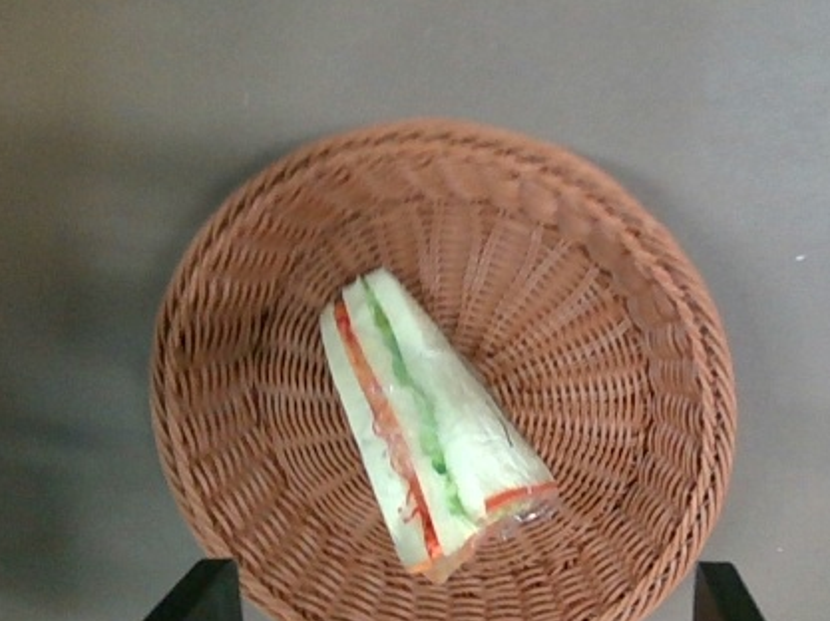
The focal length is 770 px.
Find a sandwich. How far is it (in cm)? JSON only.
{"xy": [432, 434], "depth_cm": 33.5}
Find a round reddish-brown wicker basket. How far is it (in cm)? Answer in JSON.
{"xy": [645, 337], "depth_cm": 40.0}
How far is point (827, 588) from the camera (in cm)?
44.6
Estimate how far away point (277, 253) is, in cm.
39.8
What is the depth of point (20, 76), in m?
0.409
